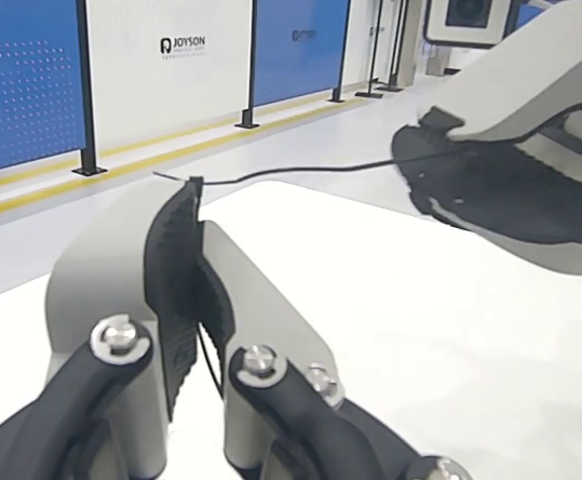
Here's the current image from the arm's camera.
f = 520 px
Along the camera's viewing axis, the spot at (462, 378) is 16.4 inches out.
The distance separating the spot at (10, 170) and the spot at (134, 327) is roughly 103.3 inches.
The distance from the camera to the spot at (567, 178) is 5.9 inches.
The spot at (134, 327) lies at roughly 3.4 inches from the camera.
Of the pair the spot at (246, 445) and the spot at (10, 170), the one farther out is the spot at (10, 170).
